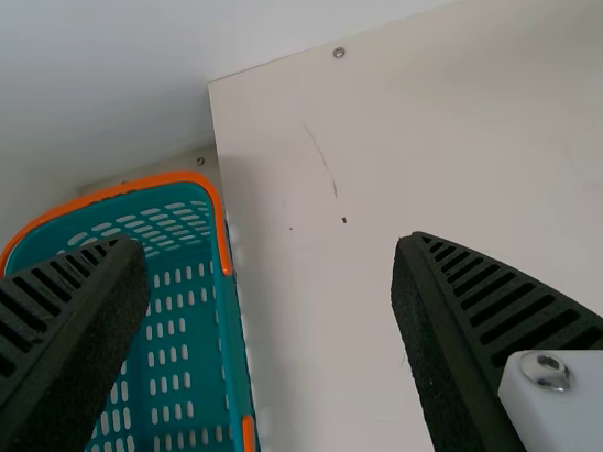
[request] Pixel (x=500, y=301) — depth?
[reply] Estimated at 8.9 cm.
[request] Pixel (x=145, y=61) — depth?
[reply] Estimated at 48.7 cm.
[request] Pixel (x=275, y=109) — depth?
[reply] Estimated at 51.0 cm.
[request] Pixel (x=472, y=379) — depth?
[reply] Estimated at 7.5 cm.
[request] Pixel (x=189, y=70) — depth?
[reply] Estimated at 51.6 cm.
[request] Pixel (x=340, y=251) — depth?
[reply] Estimated at 44.3 cm.
